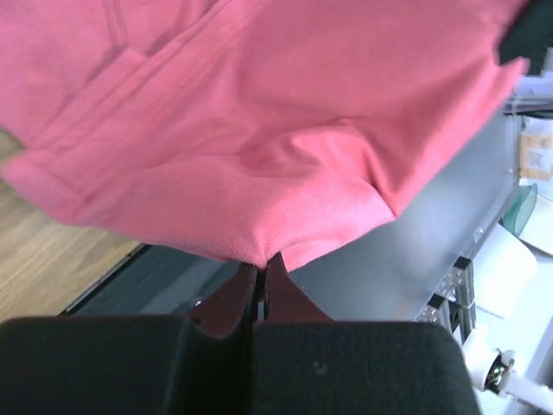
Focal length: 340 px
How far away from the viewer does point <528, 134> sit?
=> 806 millimeters
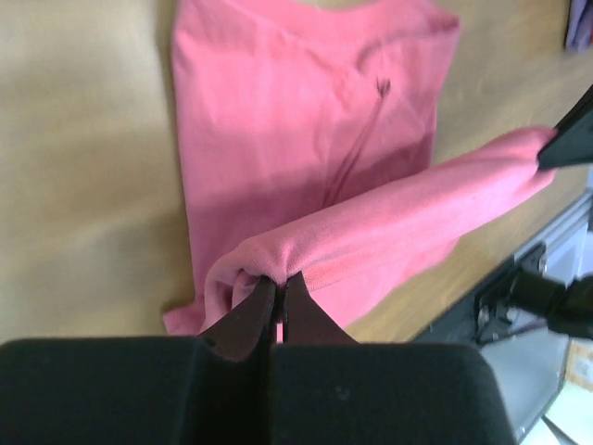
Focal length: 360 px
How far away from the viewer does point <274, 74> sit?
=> 228 millimeters
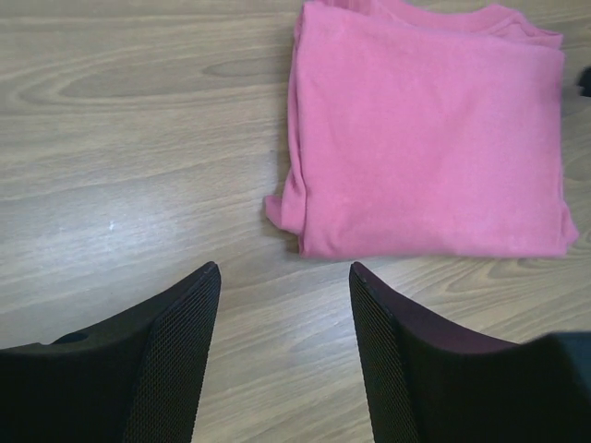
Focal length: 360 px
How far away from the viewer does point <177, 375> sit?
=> 98 millimeters
